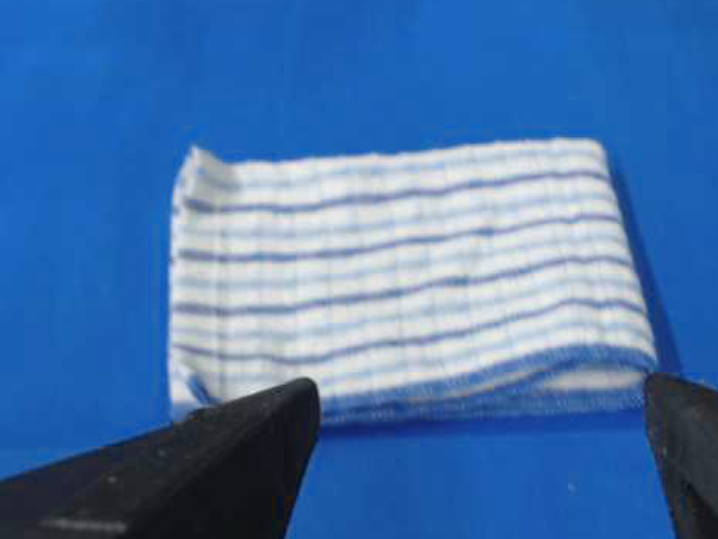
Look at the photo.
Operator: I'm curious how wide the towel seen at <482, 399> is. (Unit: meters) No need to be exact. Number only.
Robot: 0.18
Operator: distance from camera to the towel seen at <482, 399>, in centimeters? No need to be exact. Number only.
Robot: 35
